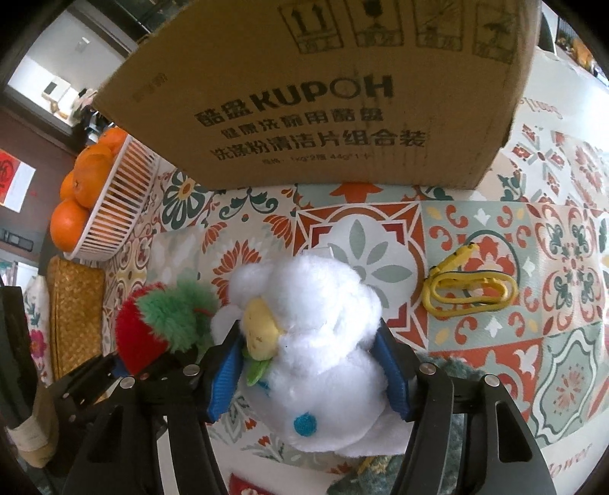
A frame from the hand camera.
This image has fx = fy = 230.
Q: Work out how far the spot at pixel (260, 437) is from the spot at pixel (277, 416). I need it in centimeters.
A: About 9.9cm apart.
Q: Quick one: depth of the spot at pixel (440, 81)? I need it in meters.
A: Roughly 0.059m from the viewpoint.
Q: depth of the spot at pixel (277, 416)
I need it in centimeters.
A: Roughly 8.1cm.
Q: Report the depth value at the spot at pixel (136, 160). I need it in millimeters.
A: Roughly 227mm.
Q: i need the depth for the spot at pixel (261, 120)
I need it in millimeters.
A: Roughly 105mm from the viewpoint.
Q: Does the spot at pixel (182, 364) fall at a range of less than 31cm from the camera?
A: Yes.
